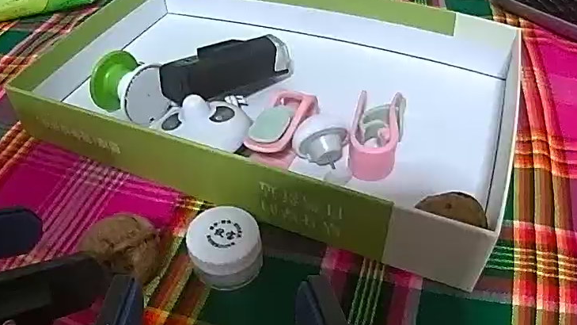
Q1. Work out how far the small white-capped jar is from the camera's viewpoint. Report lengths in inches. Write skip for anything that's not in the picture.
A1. 6.7 inches

